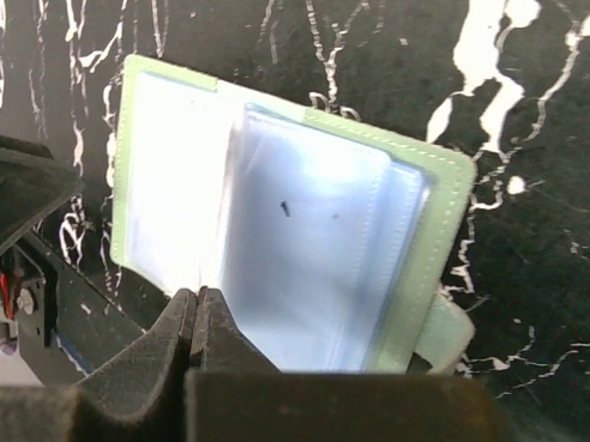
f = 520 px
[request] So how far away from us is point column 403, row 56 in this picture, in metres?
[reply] 0.156 m
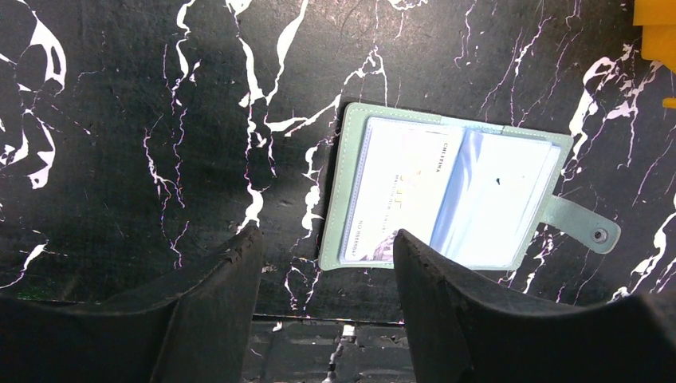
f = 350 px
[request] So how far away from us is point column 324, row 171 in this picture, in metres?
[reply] 0.200 m
